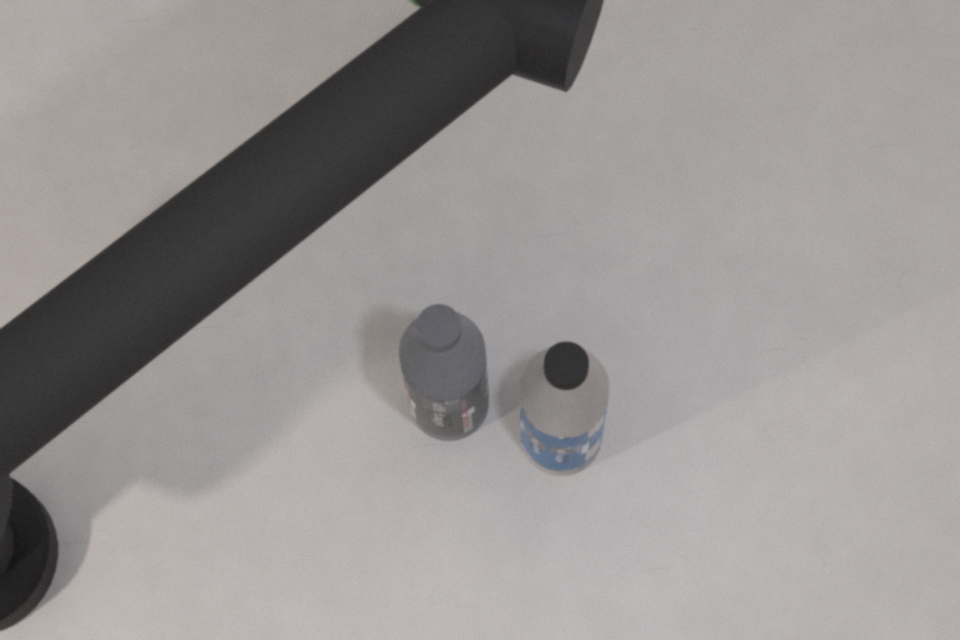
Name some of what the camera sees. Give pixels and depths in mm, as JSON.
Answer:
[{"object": "bottle", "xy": [445, 373], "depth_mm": 1269}]

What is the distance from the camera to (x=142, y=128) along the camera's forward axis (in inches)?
58.89

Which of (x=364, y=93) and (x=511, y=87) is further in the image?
(x=511, y=87)

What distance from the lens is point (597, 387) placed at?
1263 millimetres

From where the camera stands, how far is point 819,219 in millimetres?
1458

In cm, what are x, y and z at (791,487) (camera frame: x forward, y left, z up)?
(139.1, -23.3, -12.5)

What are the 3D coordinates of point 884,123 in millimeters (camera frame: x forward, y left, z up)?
(1482, -322, 156)

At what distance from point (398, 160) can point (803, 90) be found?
0.452m

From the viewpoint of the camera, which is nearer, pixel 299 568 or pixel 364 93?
pixel 364 93

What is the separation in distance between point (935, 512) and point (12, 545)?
679 mm

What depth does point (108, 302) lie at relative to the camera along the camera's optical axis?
1.090m

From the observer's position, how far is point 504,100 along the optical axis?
1496mm

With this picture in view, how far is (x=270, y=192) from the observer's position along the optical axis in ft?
3.695

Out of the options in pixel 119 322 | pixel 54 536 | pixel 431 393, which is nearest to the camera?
pixel 119 322

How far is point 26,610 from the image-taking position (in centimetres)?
136.0

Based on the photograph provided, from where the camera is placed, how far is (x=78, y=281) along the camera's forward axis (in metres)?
1.100

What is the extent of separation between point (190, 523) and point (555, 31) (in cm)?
47.7

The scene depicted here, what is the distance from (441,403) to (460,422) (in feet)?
0.191
